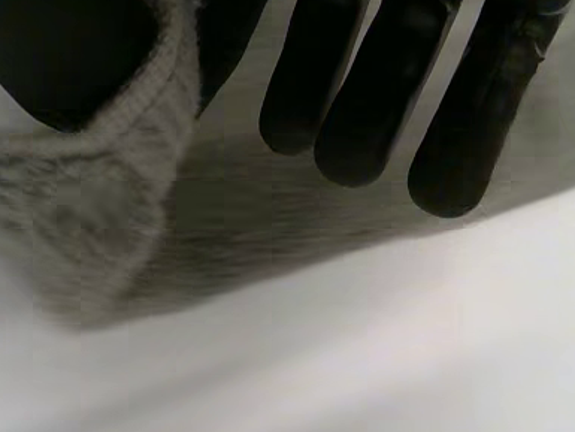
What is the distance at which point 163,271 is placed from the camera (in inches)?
7.65

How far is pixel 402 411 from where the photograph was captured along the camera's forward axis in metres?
0.235

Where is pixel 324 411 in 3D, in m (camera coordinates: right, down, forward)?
(0.014, 0.071, 0.217)

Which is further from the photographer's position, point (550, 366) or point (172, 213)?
point (550, 366)

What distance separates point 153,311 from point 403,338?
10.3 centimetres

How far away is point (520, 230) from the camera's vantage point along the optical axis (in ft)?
0.903

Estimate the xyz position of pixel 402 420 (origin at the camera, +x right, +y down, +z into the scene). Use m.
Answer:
(0.045, 0.080, 0.235)

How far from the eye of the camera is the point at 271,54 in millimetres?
217

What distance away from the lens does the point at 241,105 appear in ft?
0.691

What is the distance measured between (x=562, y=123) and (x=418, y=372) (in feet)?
0.487

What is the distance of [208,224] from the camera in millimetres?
202

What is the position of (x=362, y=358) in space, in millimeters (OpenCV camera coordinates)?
(28, 54, 227)

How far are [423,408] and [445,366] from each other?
0.020m

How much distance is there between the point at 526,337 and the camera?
0.889ft

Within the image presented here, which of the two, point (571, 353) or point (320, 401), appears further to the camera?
point (571, 353)

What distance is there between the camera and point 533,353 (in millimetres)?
273

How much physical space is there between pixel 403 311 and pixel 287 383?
58 millimetres

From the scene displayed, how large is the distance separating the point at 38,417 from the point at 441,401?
155 millimetres

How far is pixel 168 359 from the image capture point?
0.190 metres

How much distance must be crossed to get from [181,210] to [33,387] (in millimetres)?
72

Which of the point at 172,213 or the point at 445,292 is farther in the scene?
the point at 445,292
